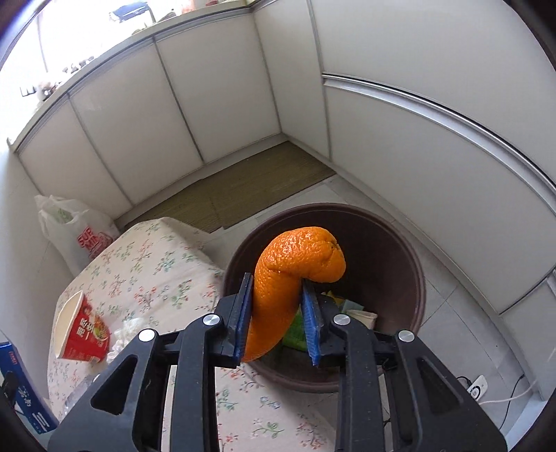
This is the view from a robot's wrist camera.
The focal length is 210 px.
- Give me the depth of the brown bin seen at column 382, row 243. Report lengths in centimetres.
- I'd estimate 29.5 cm.
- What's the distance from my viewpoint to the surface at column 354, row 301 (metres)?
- Looks like 0.456 m.
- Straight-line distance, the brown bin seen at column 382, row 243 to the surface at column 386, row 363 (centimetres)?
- Around 26.3 cm, point to point.
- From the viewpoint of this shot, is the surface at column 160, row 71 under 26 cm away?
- No.
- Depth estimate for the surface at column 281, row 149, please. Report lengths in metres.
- That's 1.051 m.
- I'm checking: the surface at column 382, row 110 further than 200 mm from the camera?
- Yes.
